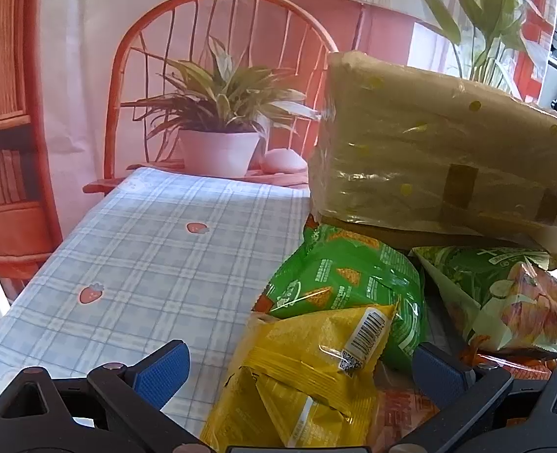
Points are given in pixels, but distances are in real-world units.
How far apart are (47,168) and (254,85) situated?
396 millimetres

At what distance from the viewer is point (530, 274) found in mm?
232

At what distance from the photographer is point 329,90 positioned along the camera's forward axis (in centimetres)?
34.9

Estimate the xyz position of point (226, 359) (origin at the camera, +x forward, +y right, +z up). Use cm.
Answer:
(28.0, -4.3, -10.6)

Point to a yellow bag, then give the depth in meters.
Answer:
(296, 417), 0.171 meters

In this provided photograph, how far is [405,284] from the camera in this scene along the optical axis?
0.893ft

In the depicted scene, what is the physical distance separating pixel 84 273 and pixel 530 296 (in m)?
0.410

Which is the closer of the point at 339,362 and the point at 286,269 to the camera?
the point at 339,362

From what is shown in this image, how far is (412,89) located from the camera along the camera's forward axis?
0.874 ft

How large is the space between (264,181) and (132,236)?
1.038 feet

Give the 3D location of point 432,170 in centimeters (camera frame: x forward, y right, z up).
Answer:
(30.0, 13.4, 5.1)

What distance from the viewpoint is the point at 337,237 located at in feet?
0.964

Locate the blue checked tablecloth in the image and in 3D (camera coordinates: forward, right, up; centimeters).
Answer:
[134,260], at (37.8, -15.7, -3.5)

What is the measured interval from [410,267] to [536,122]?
0.179 metres

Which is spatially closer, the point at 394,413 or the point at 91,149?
the point at 394,413

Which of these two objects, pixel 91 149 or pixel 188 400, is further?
pixel 91 149

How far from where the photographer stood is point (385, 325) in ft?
0.697

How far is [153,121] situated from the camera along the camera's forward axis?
23.07 inches

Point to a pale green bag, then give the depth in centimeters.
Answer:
[517,299], 21.5 centimeters

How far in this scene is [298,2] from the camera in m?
0.524
